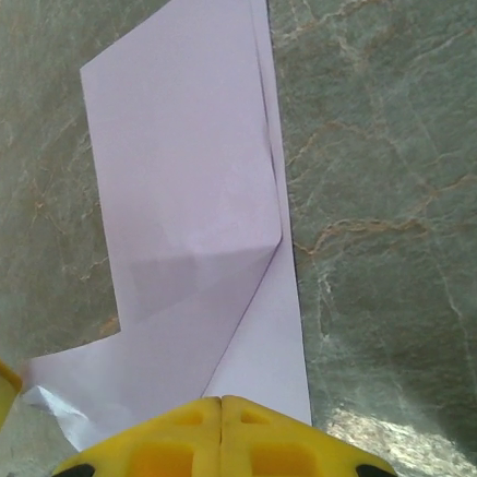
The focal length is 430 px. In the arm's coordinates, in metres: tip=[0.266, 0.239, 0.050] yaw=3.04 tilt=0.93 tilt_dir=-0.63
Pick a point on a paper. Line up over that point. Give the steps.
Paper: at (181, 94)
Where the gripper would land: (320, 383)
Offset right in the image ~ -0.059 m
Offset up in the image ~ 0.093 m
Image right, in the arm's axes = (cos(yaw), sin(yaw)) = (cos(3.04), sin(3.04)) = (-0.995, 0.101)
Image up, in the arm's axes = (-sin(yaw), cos(yaw)) = (-0.101, -0.995)
Move = offset right * image right + offset up * image up = -0.059 * (-0.995, 0.101) + 0.093 * (-0.101, -0.995) = (0.049, -0.098) m
Target = tip + move = (0.266, 0.239) + (0.049, -0.098) = (0.315, 0.141) m
Length of the move = sqrt(0.049**2 + (-0.098)**2) = 0.110 m
Lined up before moving (within 0.02 m)? 0.110 >= 0.02, so no
